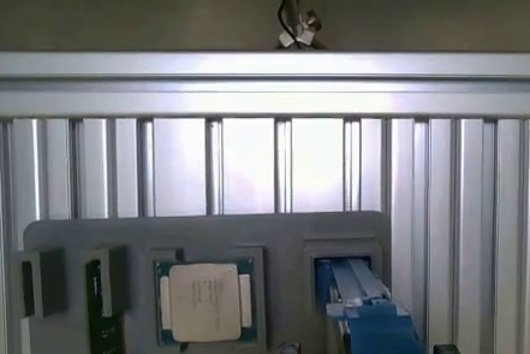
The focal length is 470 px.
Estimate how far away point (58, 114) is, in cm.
26.8
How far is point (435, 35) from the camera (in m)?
1.070
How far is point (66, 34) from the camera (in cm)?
107.2
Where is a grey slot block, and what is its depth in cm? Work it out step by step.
Pixel: (40, 270)
Opposite edges: (37, 251), (42, 317)
Apparent size = √((42 − 37)² + (317 − 251)²) = 66 px
True size ≈ 3.5 cm
Depth = focal length × true size / apparent size = 470 × 3.5 / 66 = 24.9 cm
